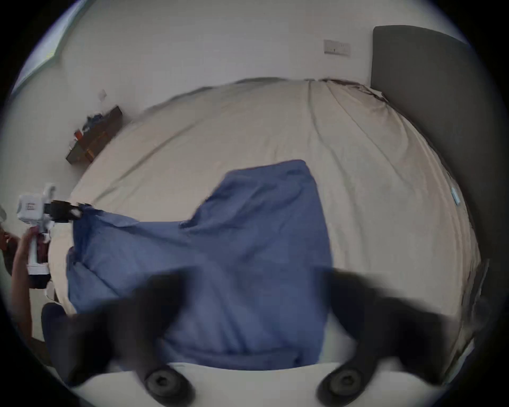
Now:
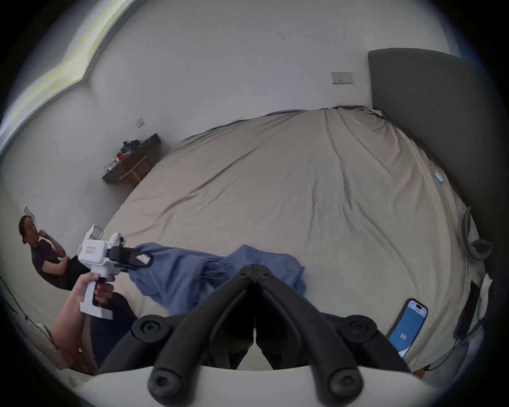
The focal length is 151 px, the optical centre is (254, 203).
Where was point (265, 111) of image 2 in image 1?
[236, 78]
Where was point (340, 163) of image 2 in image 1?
[320, 148]
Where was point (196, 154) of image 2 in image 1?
[144, 129]
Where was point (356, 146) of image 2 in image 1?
[349, 126]
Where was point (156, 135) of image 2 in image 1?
[117, 107]
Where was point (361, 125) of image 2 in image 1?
[356, 102]
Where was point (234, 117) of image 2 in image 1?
[199, 84]
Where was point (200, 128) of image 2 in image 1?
[162, 98]
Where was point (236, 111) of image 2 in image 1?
[202, 77]
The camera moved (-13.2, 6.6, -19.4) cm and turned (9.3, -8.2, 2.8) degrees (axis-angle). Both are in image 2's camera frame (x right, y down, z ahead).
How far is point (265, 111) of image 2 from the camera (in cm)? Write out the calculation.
In image 1: (236, 78)
Lens distortion: too large to triangulate
Depth ≈ 114.9 cm
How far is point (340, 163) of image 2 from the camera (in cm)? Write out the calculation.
In image 1: (320, 148)
Lens distortion: too large to triangulate
Depth ≈ 48.7 cm
